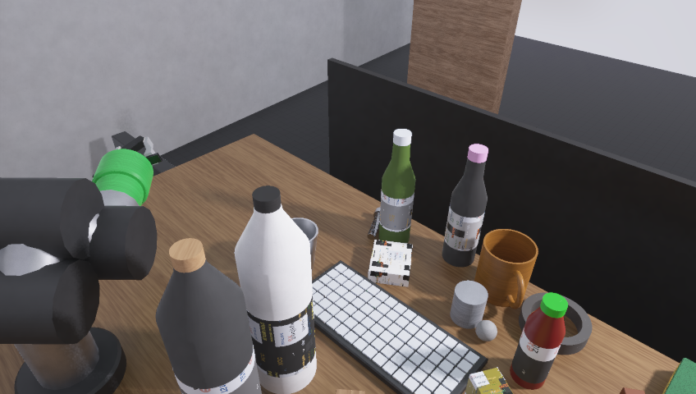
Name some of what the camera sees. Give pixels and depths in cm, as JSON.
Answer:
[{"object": "keyboard", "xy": [390, 336], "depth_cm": 71.4}, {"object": "bottle", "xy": [397, 191], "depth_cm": 82.5}, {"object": "bolt", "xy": [374, 225], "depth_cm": 92.5}, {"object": "ball", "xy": [486, 330], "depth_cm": 71.0}]

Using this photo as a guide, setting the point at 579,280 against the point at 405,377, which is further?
the point at 579,280

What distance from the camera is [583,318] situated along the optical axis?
73.4 centimetres

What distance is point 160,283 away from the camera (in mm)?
822

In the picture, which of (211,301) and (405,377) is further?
(405,377)

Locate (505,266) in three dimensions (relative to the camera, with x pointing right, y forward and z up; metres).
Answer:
(0.245, 0.734, -0.108)

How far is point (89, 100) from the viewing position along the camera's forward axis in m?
2.491

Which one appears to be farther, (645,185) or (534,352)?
(645,185)

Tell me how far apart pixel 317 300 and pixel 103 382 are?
0.320 metres

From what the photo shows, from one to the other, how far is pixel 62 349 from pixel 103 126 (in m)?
2.324

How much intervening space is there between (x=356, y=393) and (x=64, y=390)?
384 millimetres

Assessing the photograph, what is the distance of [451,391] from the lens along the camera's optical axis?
643mm

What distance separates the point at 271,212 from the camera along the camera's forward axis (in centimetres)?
50.5

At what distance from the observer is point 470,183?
0.769m

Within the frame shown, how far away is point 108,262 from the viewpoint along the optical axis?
605mm

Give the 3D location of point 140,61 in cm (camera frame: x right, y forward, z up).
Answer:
(-115.9, 263.4, 76.0)

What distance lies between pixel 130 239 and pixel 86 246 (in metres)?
0.051

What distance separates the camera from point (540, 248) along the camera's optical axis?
113.8cm
